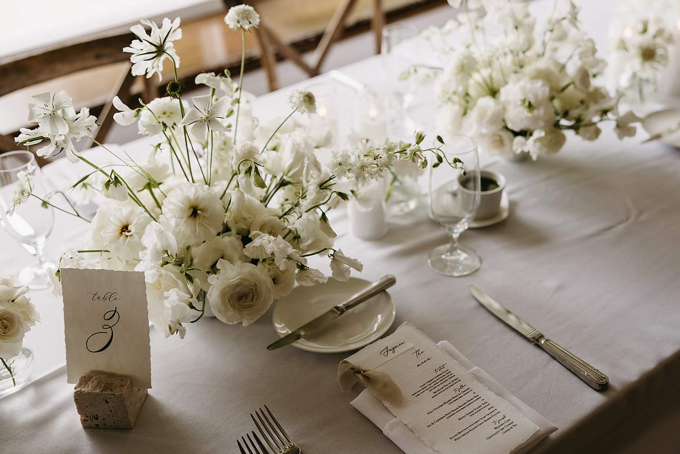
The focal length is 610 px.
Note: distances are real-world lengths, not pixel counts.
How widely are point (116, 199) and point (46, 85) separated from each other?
3.20 m

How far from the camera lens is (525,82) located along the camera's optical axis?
127 centimetres

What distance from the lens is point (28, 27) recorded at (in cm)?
332

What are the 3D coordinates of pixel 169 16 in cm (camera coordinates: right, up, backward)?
(-93, 115, -334)

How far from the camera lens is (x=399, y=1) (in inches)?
175

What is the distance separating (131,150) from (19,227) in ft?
1.82

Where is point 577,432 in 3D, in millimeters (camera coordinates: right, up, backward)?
(325, -281, -828)

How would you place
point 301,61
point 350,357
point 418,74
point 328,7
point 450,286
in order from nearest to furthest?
point 350,357 < point 450,286 < point 418,74 < point 301,61 < point 328,7

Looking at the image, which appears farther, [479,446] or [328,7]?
[328,7]

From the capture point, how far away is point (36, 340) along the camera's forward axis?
1.06 m

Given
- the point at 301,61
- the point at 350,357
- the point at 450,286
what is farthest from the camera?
the point at 301,61

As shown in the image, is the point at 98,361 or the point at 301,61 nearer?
the point at 98,361

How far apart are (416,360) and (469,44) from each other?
0.81m

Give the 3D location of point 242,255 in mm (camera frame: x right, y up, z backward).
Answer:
(-145, -42, -903)

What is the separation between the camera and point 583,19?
2.12 metres

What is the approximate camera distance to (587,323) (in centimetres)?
100

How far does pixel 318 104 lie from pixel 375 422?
0.74 m

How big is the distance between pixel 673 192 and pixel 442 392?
0.79 metres

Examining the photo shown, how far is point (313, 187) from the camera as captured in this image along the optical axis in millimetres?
891

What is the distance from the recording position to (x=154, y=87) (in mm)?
1960

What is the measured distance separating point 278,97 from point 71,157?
1086mm

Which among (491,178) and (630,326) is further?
(491,178)

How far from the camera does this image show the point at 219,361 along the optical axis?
99 centimetres
